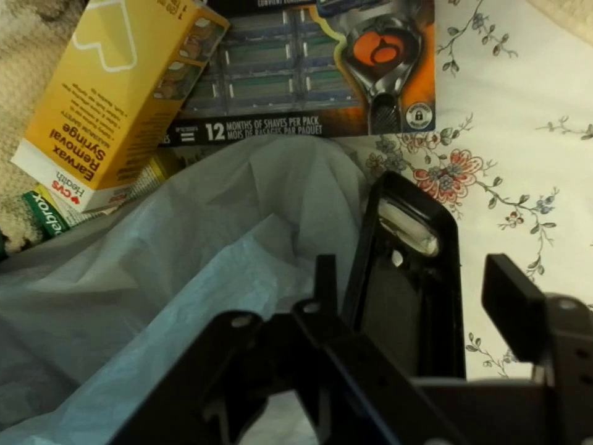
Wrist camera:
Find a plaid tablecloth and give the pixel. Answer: Plaid tablecloth not visible
Do you see a plastic bag anywhere? Answer: Yes
What is the distance between pixel (120, 295) and pixel (191, 86), measured point to point? I need it in inches. Answer: 4.9 inches
Ranking pixel (43, 305) and pixel (275, 262) by distance from the camera, which comes out farther? Answer: Pixel (43, 305)
